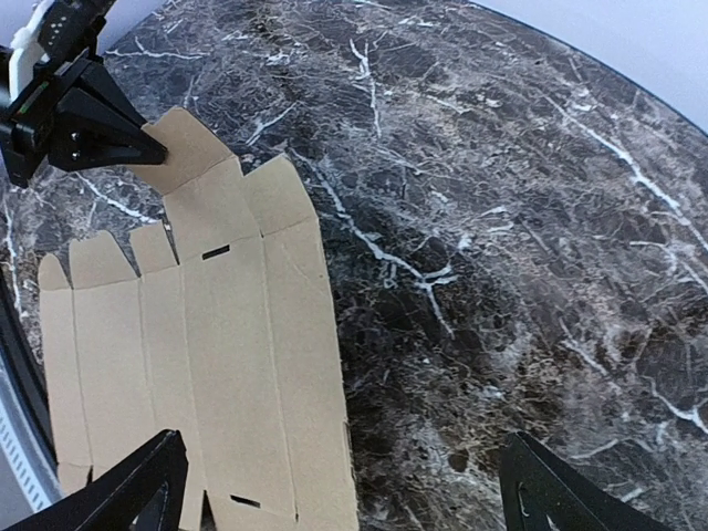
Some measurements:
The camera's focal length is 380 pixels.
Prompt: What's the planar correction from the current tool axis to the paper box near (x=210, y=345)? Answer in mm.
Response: 95 millimetres left and 73 millimetres down

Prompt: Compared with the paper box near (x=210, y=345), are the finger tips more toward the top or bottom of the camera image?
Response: bottom

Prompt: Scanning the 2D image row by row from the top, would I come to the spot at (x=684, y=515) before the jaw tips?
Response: no

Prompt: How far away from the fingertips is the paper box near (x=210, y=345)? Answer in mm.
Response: approx 186 millimetres

